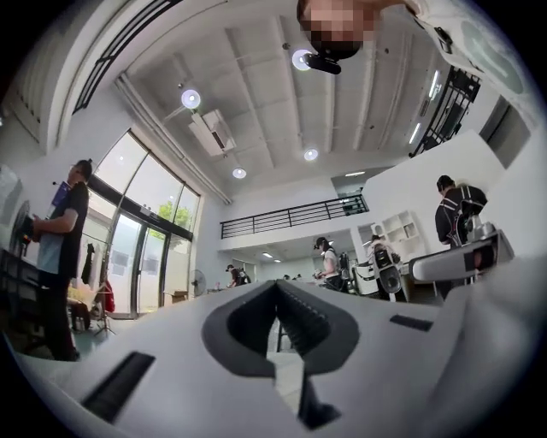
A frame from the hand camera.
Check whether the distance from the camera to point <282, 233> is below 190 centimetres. No.
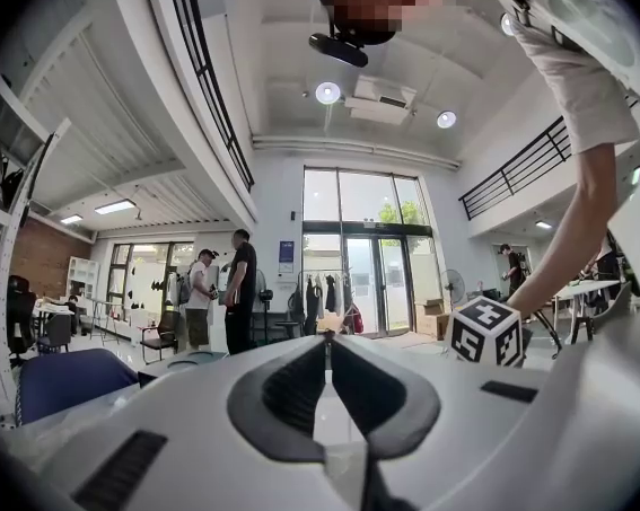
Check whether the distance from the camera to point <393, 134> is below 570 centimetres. Yes.
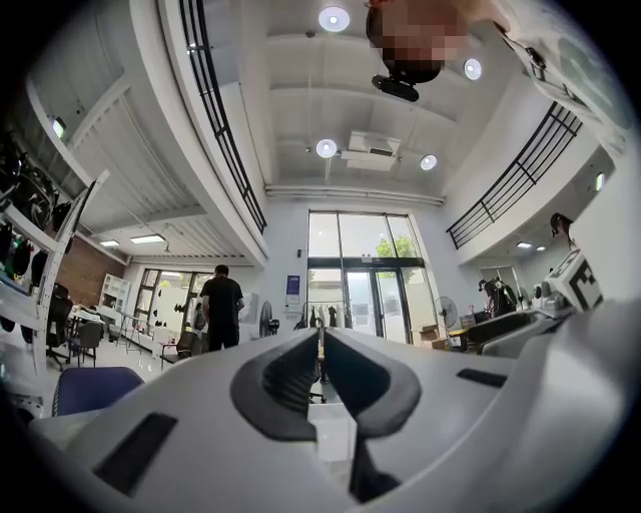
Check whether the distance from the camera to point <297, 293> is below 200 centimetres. No.
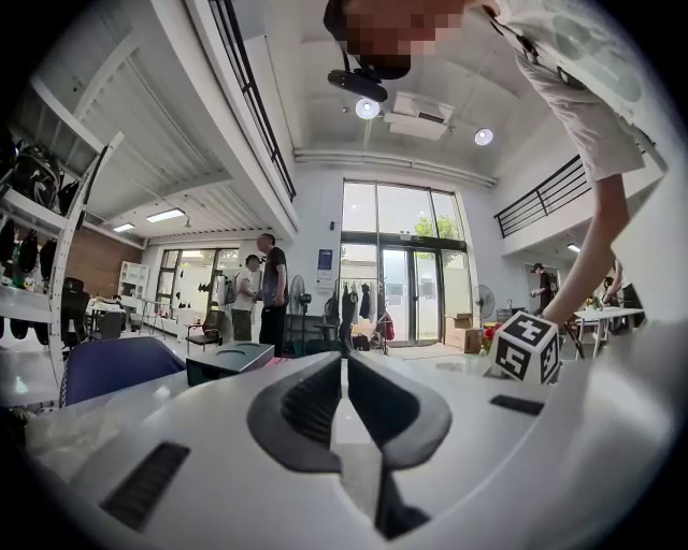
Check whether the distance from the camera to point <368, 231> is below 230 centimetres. No.
